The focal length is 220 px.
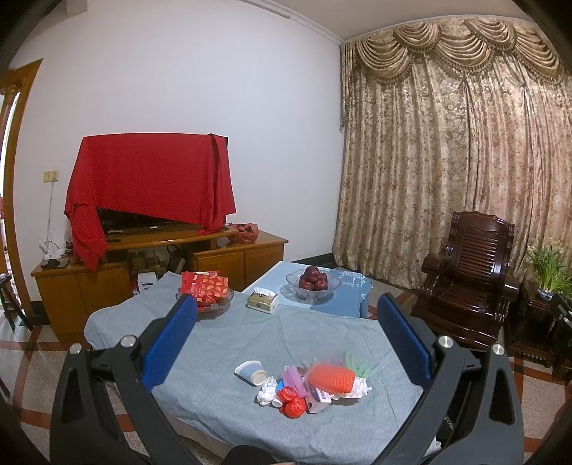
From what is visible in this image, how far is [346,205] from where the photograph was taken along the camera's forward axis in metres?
2.855

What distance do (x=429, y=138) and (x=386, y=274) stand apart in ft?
5.515

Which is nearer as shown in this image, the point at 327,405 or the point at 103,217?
the point at 327,405

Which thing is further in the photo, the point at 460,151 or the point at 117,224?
the point at 460,151

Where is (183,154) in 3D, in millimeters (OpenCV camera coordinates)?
(-703, -549, 1306)

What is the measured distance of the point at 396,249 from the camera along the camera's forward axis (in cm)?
236.4

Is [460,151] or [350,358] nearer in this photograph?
[350,358]

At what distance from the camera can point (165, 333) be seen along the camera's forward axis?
78mm

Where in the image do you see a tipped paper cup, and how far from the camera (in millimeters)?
(251,372), 502 millimeters

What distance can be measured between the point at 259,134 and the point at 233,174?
491mm

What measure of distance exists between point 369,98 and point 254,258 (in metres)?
2.499

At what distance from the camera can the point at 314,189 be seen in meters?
2.600

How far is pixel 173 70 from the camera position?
1.297 m

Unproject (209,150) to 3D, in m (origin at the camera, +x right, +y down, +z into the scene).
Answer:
(-0.552, -0.606, 1.410)

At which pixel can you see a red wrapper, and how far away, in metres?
(294, 404), 0.405 metres

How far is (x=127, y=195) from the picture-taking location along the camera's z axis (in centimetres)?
112.4

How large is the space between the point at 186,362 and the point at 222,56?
234.5cm

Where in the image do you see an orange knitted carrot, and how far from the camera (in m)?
[331,379], 0.434 m

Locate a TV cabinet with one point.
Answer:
(107, 288)

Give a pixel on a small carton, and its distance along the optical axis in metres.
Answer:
[318,395], 0.411 metres

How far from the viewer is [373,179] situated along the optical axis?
2477 mm

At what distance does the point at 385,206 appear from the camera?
240.5 centimetres

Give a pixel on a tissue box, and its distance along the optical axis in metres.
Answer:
(263, 301), 0.883 metres
